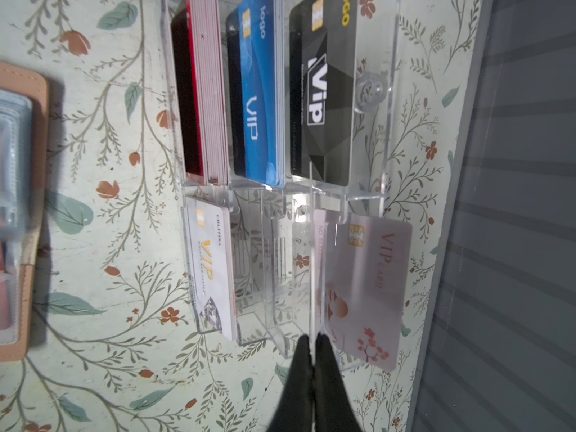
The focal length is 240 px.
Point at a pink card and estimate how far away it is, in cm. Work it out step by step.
Position in the image: (364, 245)
Endpoints: (348, 353), (363, 216)
Apparent size = sqrt((363 - 348)^2 + (353 - 216)^2) = 138 px
True size: about 8.6 cm
Depth = focal length * true size / apparent size = 240 * 8.6 / 138 = 15.0 cm
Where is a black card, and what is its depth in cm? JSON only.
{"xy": [321, 20], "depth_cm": 11.7}
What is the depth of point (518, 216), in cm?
27.6
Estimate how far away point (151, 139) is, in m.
0.160
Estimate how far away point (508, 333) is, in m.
0.289
